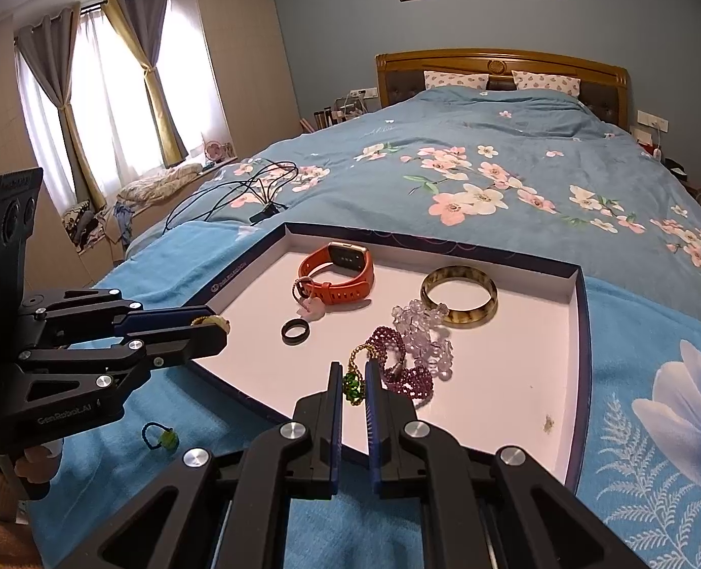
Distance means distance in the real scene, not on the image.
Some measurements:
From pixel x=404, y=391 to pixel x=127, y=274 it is 0.44 meters.
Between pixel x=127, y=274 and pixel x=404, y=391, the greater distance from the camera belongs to pixel x=127, y=274.
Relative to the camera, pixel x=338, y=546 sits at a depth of 0.11 meters.
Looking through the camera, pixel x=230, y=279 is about 0.28 meters away.
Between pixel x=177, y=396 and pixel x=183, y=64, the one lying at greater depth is pixel x=183, y=64.
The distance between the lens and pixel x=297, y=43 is 2.16 meters.
